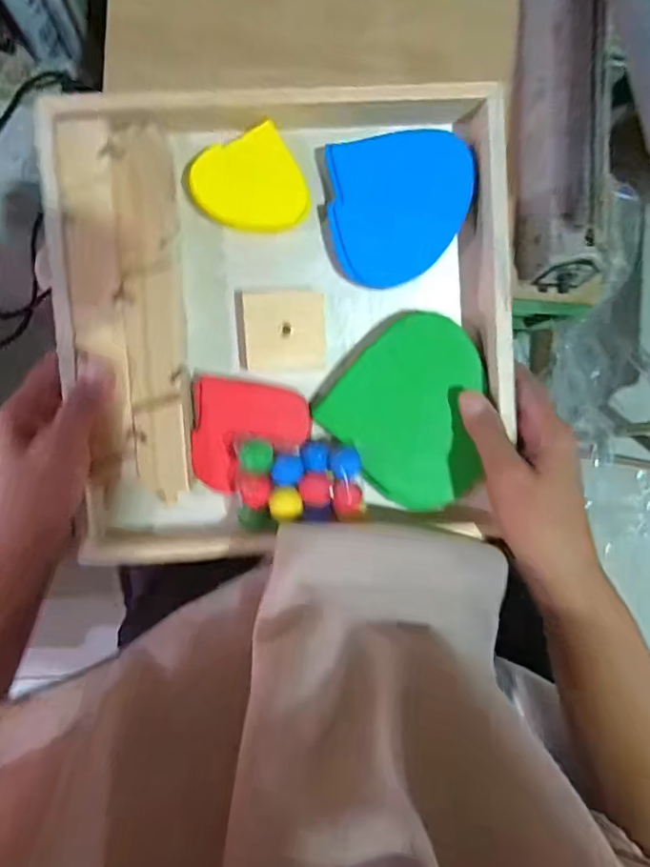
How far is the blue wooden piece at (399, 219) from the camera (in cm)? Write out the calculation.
Endpoints: (398, 131), (398, 286)
True size ~ 9.6 cm
Size in the image = 286 - 131 = 155 px
Focal length ~ 540 px
Depth = focal length * true size / size in the image = 540 * 9.6 / 155 = 33.4 cm
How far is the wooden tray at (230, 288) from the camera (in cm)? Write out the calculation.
Endpoints: (54, 322), (511, 325)
True size ~ 28.4 cm
Size in the image = sqrt((511 - 54)**2 + (325 - 322)**2) = 457 px
Depth = focal length * true size / size in the image = 540 * 28.4 / 457 = 33.6 cm
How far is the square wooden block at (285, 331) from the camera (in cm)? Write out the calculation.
Endpoints: (236, 331), (325, 331)
True size ~ 5.6 cm
Size in the image = 325 - 236 = 89 px
Depth = focal length * true size / size in the image = 540 * 5.6 / 89 = 34.0 cm
